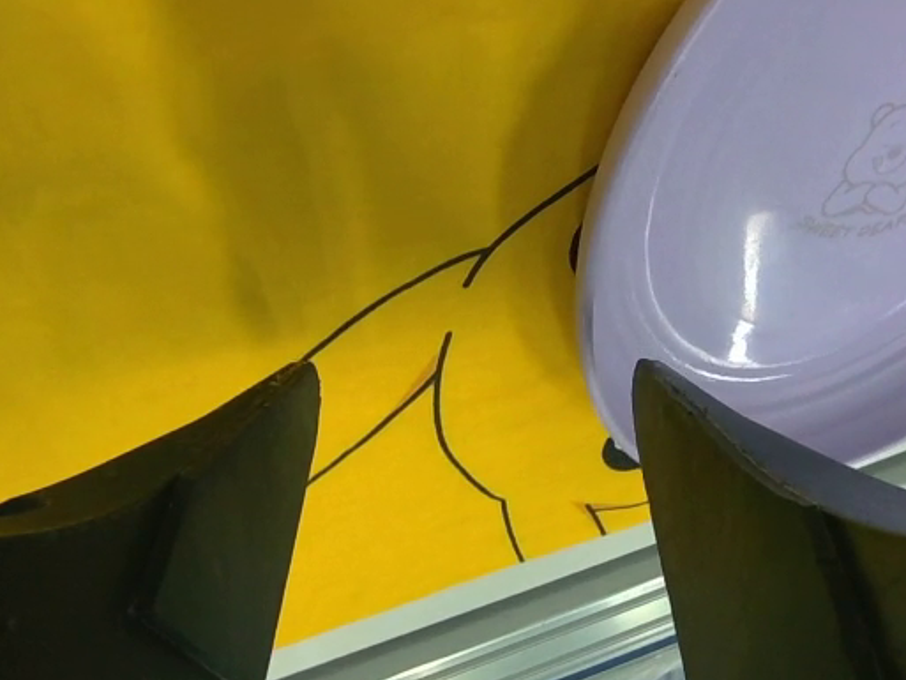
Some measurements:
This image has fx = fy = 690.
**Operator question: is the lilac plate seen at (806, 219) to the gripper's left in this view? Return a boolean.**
false

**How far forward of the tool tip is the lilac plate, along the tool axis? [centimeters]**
5.4 cm

